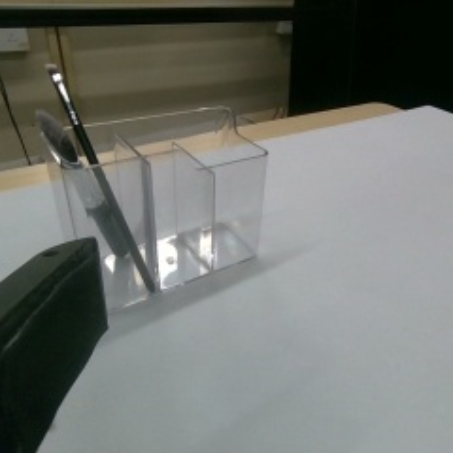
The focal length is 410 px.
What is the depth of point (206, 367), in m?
0.228
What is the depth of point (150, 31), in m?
1.463
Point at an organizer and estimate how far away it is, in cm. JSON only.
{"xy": [182, 167], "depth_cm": 23.2}
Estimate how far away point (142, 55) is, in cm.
148.5
